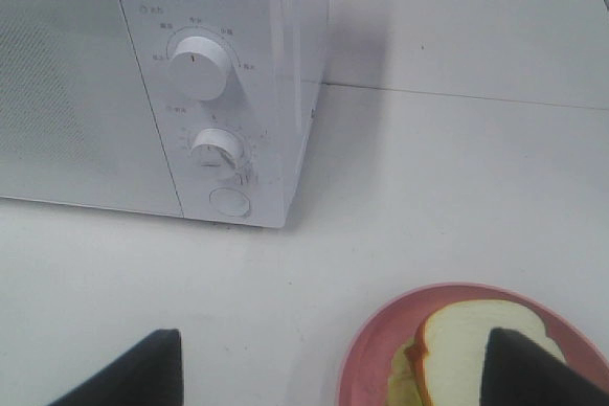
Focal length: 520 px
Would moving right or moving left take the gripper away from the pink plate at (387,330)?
Left.

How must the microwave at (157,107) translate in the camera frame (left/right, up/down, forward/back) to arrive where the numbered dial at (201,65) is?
Right by 45mm / up by 14mm / back by 52mm.

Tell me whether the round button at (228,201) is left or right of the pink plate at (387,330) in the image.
Left.

